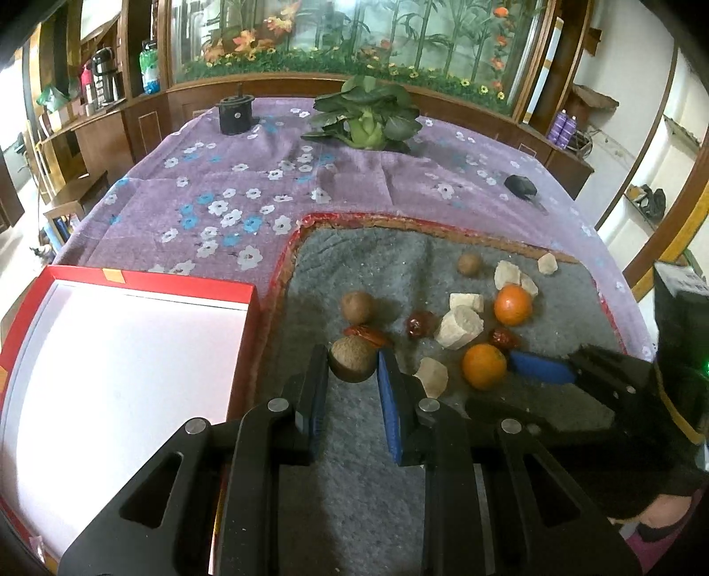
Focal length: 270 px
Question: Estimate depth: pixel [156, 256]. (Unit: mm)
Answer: 210 millimeters

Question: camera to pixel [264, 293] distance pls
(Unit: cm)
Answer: 19.8 centimeters

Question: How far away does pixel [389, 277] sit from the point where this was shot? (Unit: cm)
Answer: 22.1 centimeters

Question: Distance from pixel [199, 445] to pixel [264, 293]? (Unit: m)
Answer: 0.149 meters

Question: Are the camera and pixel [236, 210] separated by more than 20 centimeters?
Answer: yes

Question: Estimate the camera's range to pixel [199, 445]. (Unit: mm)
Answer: 56 millimeters

